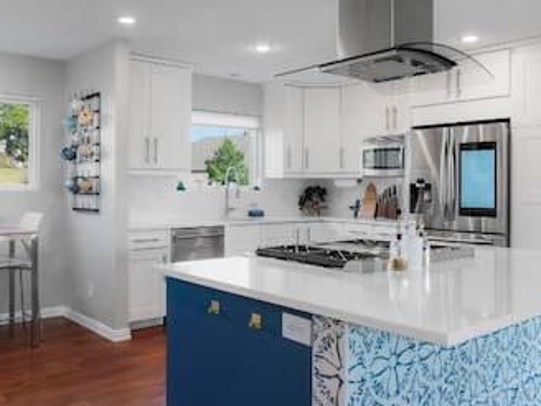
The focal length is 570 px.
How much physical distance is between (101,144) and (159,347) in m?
1.67

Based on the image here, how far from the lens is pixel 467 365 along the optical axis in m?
2.19

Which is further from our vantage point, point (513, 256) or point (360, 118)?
point (360, 118)

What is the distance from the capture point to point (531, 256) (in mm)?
2965

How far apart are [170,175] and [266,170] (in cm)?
116

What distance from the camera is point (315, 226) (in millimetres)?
6080

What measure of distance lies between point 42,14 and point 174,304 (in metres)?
2.39

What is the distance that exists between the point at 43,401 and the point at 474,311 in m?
2.56

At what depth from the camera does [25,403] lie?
10.4ft

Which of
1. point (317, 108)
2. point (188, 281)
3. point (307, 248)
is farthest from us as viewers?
point (317, 108)

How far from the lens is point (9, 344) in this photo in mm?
4262

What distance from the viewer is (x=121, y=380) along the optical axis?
11.8 feet

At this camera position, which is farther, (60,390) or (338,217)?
(338,217)

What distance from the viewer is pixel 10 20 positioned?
383 centimetres

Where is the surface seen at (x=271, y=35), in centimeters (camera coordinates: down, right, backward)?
(-125, 0, -429)

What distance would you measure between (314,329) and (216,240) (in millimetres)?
3521

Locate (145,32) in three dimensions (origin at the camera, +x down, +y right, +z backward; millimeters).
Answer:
(-1262, -924, -4147)

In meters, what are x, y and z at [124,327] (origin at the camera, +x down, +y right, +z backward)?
(0.98, -1.16, -4.47)

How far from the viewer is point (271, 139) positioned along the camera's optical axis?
6224 mm

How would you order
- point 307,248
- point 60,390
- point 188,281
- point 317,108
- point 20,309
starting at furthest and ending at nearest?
point 317,108 > point 20,309 > point 60,390 > point 307,248 > point 188,281

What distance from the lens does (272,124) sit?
244 inches

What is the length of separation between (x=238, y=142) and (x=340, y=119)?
3.67 ft

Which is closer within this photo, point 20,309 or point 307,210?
point 20,309
